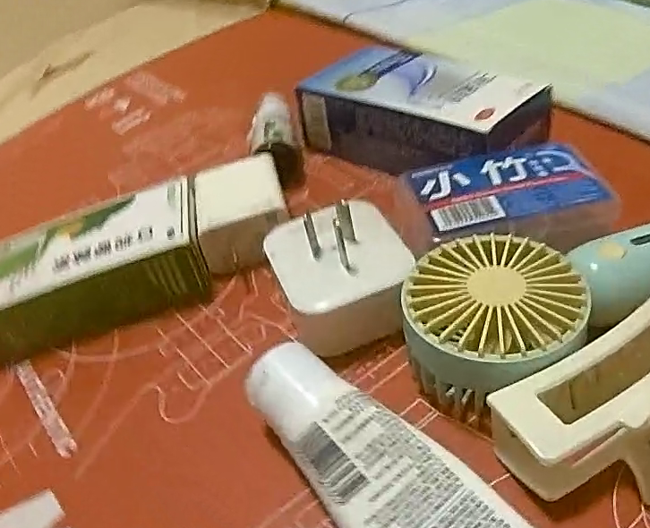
Prompt: The spot at pixel (x=222, y=201) nearer to the lens than the spot at pixel (x=530, y=360)? (Y/N)
Response: N

Prompt: The spot at pixel (x=444, y=200) nearer to the lens than the spot at pixel (x=312, y=518)? (Y/N)
Response: N

Prompt: Work out how far the spot at pixel (x=222, y=201) is from the spot at pixel (x=312, y=518). No need to be exact.
Response: around 15 cm

Prompt: Find the real distance, not the image one, between the spot at pixel (x=530, y=360) and the spot at pixel (x=242, y=323). No need to be exact.
Response: around 13 cm

Prompt: how far is it the spot at pixel (x=58, y=278) to the spot at pixel (x=78, y=394)
No need to be exact.
Response: around 5 cm

Prompt: Camera-to-spot at pixel (x=58, y=278) range? No need to be exact.
Response: around 28 cm

